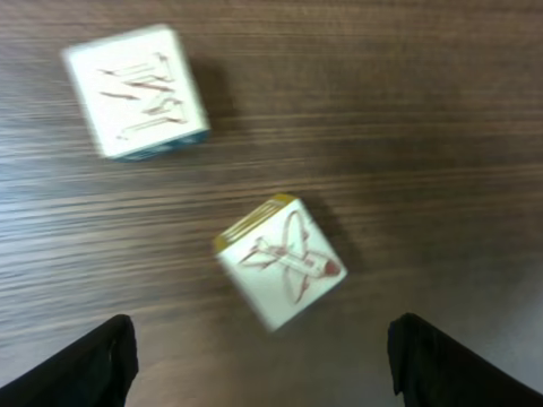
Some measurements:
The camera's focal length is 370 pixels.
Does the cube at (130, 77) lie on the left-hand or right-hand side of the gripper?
Easy: left.

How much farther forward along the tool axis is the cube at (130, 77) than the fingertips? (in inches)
About 1.4 inches.

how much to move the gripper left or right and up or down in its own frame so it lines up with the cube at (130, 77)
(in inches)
It's 1.5 inches left and 2.3 inches up in the gripper's frame.

